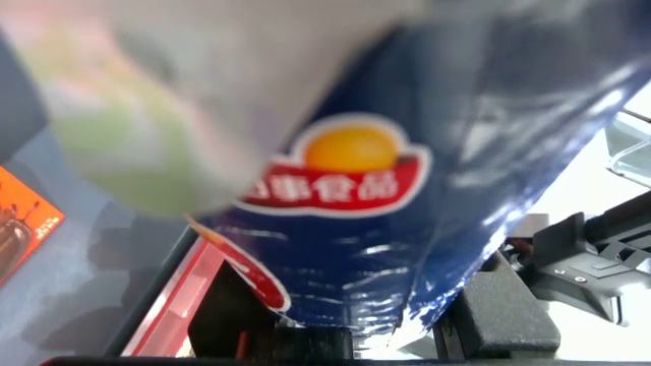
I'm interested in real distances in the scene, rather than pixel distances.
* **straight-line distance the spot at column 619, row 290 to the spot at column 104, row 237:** 38 centimetres
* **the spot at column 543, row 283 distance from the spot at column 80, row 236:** 34 centimetres
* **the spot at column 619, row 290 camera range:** 27 centimetres
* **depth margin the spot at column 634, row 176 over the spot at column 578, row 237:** 73 centimetres
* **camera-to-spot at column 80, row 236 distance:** 19 centimetres
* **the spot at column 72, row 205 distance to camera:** 19 centimetres
